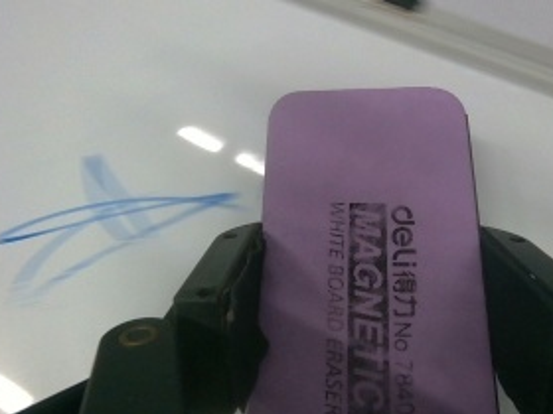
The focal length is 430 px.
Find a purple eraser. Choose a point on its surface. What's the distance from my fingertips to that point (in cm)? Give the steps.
Where the fingertips would meet: at (359, 261), depth ≈ 11.2 cm
Purple eraser: at (374, 401), depth ≈ 7.9 cm
Ahead = object depth - fingertip depth = 7.9 - 11.2 = -3.3 cm
Right of the fingertips ≈ 0.0 cm
Down from the fingertips ≈ 2.4 cm
Total distance = √(ahead² + right² + down²) = √((-3.3)² + 0.0² + 2.4²) = 4.1 cm
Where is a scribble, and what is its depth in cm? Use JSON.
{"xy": [115, 211], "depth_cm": 13.4}
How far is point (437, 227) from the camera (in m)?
0.087
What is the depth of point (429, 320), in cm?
8.3
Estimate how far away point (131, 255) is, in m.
0.129
